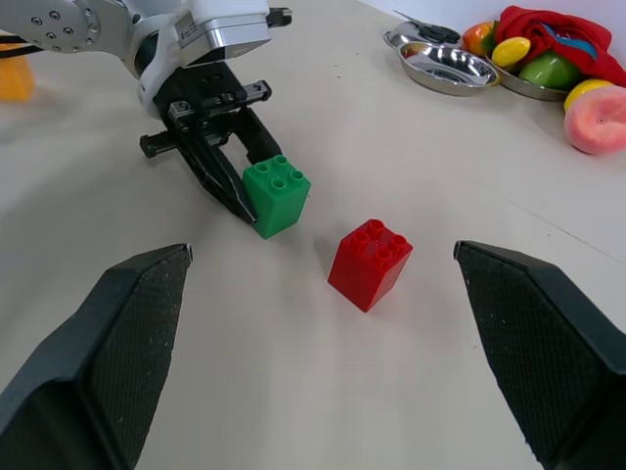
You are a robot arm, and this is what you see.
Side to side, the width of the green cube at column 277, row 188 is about 0.039 meters.
